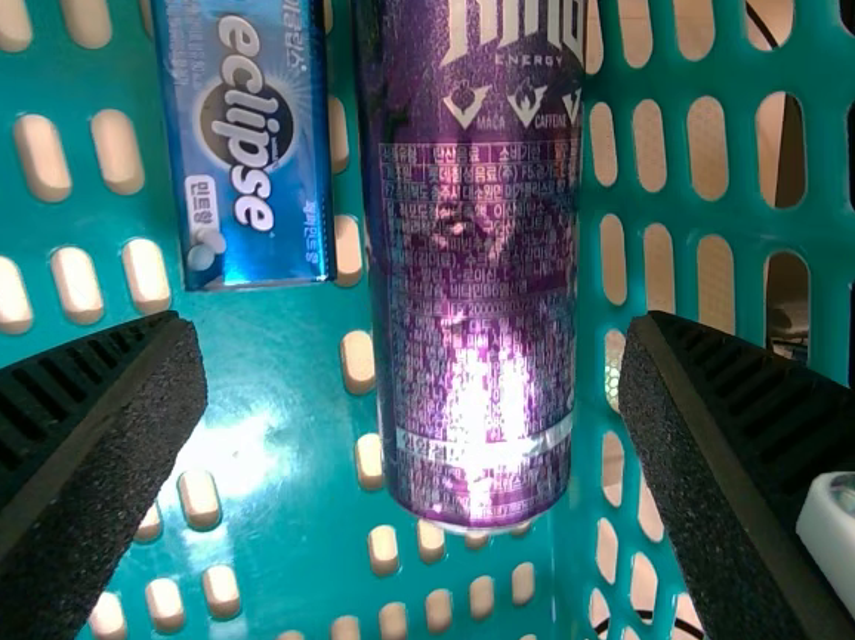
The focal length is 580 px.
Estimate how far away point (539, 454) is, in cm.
15.0
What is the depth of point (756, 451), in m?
0.08
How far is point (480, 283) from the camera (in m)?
0.14
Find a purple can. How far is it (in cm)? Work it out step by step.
Pixel: (477, 229)
Endpoints: (369, 232), (576, 232)
Size in pixels = 576 - 369 = 207 px
Actual size ≈ 5.1 cm
Depth = focal length · actual size / size in pixels = 580 · 5.1 / 207 = 14.3 cm
